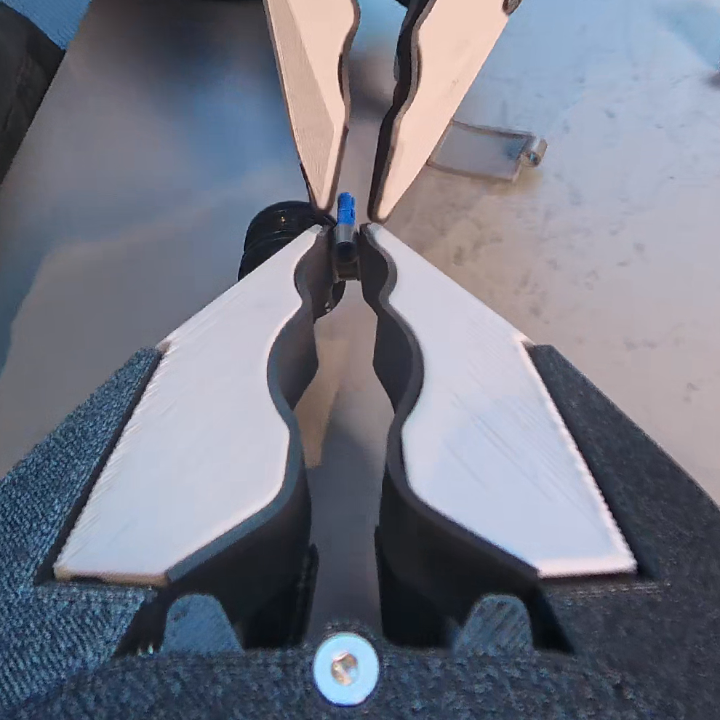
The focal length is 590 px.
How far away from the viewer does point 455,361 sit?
9.3 cm

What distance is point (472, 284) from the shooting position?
19.2cm

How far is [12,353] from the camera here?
0.681 ft

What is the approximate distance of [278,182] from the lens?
0.222 m

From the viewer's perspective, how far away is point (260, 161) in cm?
22.8

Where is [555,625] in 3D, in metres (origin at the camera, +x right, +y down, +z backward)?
(0.020, 0.026, -0.064)

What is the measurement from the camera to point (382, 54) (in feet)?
0.797

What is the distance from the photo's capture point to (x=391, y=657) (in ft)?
0.185

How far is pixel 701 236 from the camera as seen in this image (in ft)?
0.610

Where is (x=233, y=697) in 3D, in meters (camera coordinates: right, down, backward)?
(-0.011, 0.028, -0.054)

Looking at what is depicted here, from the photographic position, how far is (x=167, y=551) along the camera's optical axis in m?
0.068

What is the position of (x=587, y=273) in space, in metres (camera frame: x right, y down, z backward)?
(0.073, -0.030, -0.187)
